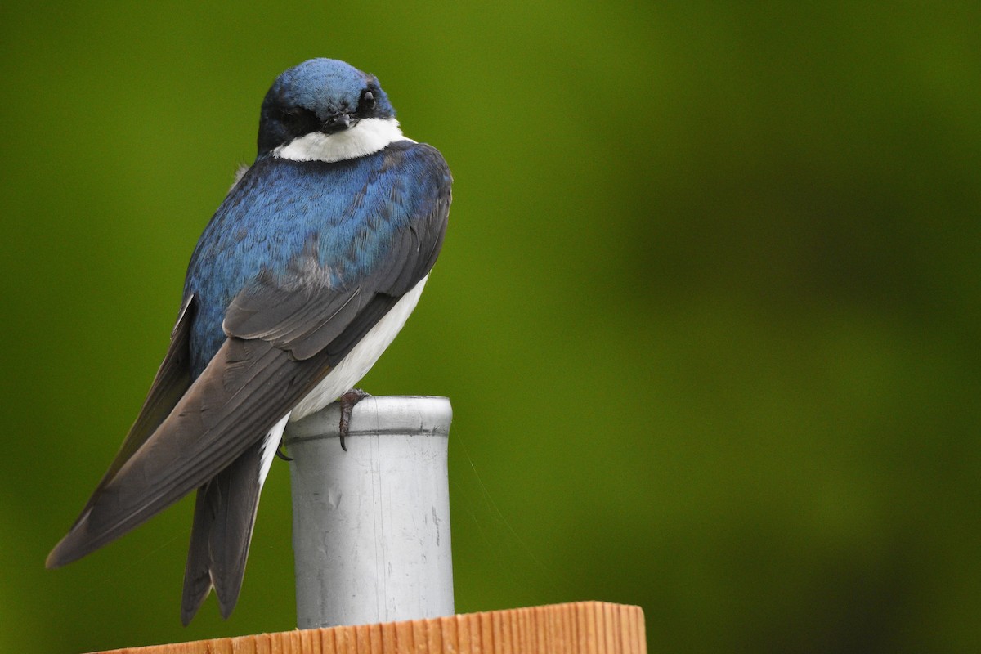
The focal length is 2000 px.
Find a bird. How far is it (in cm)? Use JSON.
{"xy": [278, 314], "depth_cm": 48.6}
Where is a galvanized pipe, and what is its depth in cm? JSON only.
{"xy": [373, 512], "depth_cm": 38.6}
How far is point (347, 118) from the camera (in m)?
0.541
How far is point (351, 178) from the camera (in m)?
0.531
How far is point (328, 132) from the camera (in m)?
0.545
